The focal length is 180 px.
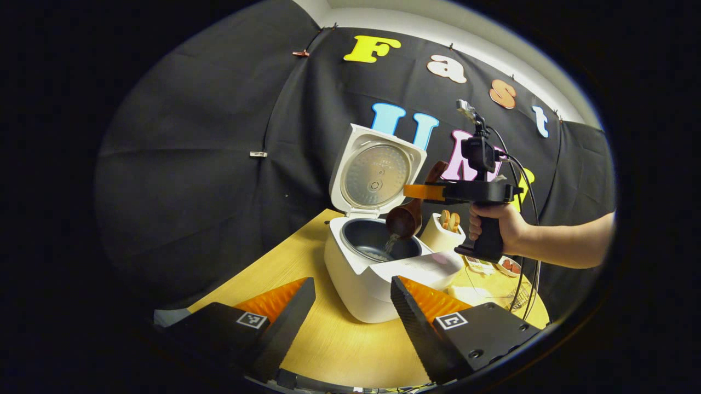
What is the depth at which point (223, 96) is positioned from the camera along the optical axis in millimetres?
423

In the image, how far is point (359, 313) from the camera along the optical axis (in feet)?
0.861

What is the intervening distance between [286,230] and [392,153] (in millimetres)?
784

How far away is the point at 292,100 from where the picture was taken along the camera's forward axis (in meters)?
0.742

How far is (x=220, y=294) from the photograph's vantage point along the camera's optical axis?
0.242 meters

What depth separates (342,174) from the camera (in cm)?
40.0

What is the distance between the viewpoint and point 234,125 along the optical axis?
21.98 inches

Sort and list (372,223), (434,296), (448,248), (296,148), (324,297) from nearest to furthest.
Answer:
(434,296) < (324,297) < (372,223) < (448,248) < (296,148)

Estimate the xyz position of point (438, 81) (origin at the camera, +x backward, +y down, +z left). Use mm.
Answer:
(-625, -721, -467)

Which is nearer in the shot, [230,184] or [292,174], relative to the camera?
[230,184]

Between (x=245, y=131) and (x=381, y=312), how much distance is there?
2.867 ft

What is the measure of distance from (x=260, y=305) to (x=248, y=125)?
82.5cm

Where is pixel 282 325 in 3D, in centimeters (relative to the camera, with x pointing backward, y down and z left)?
(-6.8, 7.9, 3.8)

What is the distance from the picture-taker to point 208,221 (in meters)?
0.578

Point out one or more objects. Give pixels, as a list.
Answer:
- open white rice cooker (378,262)

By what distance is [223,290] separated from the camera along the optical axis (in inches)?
10.07

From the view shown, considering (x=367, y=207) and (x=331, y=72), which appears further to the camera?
(x=331, y=72)

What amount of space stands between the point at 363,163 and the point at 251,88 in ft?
2.216
